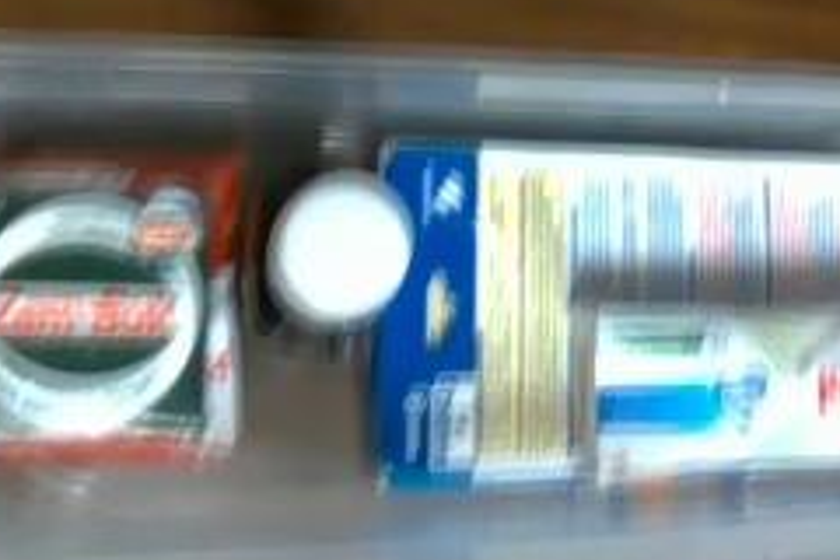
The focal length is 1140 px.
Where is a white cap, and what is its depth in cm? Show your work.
Position in the image: (341, 239)
Endpoints: (339, 173), (339, 327)
Apparent size = 327 - 173 = 154 px
Actual size: about 3.7 cm
Distance from the camera = focal length * actual size / apparent size = 1140 * 3.7 / 154 = 27.4 cm
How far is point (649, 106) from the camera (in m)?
0.39
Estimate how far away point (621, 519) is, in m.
0.38
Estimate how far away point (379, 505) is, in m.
0.37
